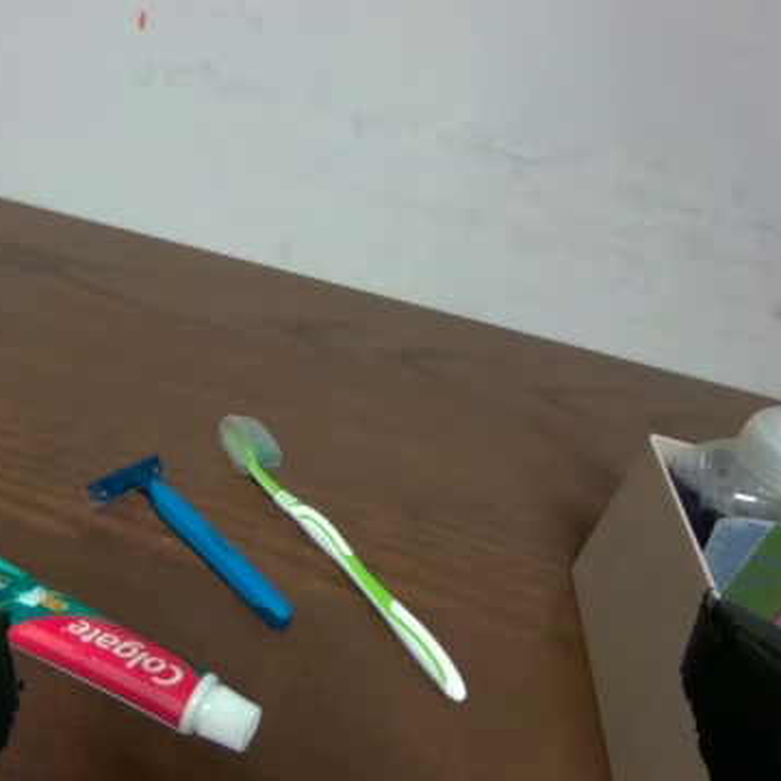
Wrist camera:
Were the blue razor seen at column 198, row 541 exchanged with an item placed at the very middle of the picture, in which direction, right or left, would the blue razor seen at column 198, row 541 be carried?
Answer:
Right
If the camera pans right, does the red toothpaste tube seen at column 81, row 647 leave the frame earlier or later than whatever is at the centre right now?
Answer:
Earlier
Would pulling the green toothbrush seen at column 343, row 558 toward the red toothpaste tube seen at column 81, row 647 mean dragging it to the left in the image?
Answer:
Yes
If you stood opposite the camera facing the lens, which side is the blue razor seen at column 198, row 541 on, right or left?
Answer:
Right
